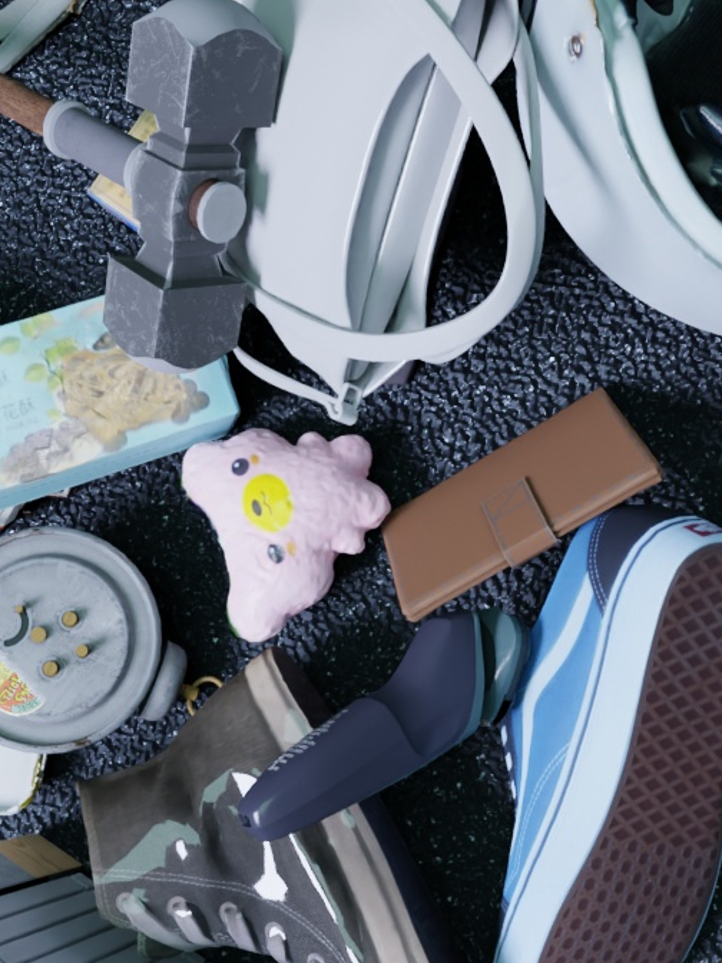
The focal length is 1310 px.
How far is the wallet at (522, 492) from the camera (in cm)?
57.5
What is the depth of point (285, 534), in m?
0.59
